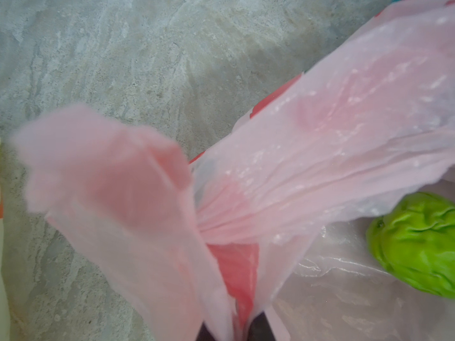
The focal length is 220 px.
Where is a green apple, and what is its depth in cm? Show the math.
Pixel: (432, 244)
Opposite edges: (411, 286), (453, 202)
Apparent span = √((453 - 411)² + (286 - 202)²) = 94 px
Real span ≈ 6.3 cm
Depth = focal length × real span / apparent span = 220 × 6.3 / 94 = 14.7 cm
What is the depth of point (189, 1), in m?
0.266
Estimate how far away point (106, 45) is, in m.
0.257
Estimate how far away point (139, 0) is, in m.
0.269
